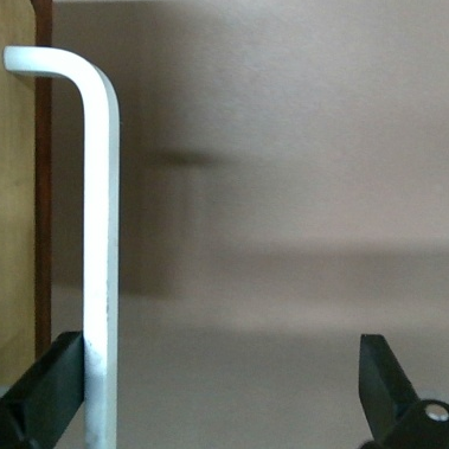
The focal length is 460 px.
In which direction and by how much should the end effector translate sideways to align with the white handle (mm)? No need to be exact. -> left 55
